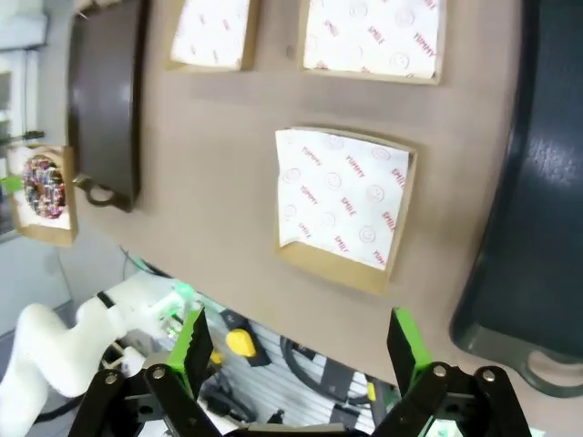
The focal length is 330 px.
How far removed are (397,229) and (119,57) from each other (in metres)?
0.510

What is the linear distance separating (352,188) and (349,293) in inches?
4.77

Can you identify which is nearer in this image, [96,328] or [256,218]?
[256,218]

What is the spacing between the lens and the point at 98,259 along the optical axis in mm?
2608

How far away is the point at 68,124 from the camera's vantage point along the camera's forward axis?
56.7 centimetres

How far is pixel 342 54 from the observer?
0.277m

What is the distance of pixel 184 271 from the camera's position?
0.512 metres

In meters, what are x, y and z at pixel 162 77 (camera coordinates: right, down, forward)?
(-0.186, -0.213, 0.417)

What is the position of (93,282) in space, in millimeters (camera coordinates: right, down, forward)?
(-1993, 568, 2865)

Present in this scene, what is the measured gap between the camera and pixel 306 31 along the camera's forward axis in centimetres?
28.0

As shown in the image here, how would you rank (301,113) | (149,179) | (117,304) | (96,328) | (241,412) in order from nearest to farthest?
1. (301,113)
2. (149,179)
3. (96,328)
4. (117,304)
5. (241,412)

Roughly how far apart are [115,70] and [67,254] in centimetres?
349.1

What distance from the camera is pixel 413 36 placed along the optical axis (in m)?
0.245

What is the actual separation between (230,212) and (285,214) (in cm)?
10.0

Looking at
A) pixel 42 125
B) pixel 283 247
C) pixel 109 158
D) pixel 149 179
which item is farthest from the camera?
pixel 42 125

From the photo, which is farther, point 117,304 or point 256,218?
point 117,304

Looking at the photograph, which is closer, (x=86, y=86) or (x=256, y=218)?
(x=256, y=218)

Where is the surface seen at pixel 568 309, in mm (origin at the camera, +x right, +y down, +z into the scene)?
(269, 81, 233)

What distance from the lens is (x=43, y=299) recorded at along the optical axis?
10.763 ft

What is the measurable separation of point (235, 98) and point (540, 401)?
0.517 meters

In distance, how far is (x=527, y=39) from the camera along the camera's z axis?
182 mm

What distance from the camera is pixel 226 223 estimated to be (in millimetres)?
429

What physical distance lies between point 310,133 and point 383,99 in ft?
0.251
